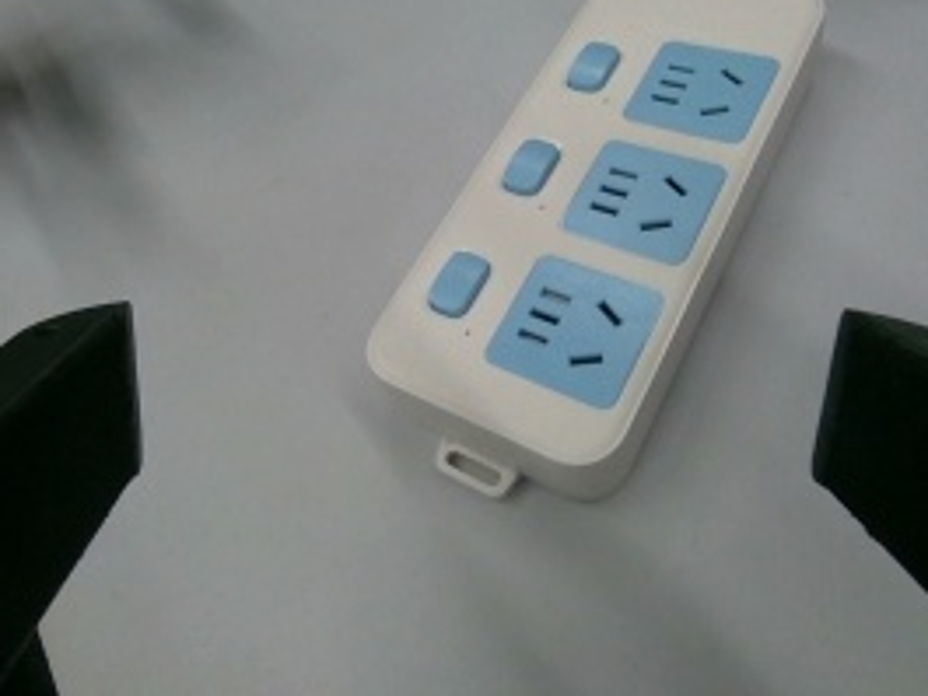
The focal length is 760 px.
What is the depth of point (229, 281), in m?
0.263
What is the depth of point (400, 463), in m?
0.210
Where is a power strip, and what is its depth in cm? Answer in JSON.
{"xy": [530, 337], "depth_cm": 18.7}
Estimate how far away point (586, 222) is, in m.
0.200
